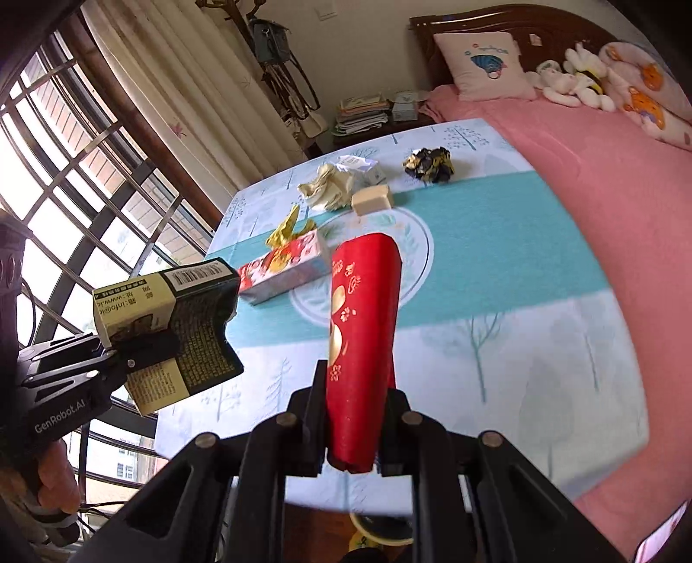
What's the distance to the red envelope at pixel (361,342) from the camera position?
Approximately 8.7 cm.
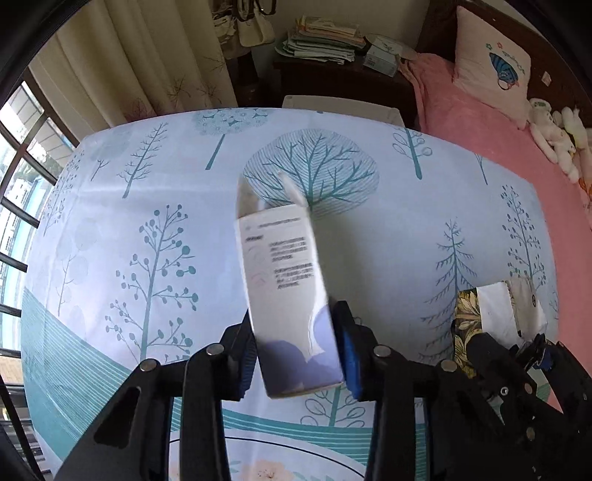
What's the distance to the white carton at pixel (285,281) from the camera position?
Approximately 10.1 cm.
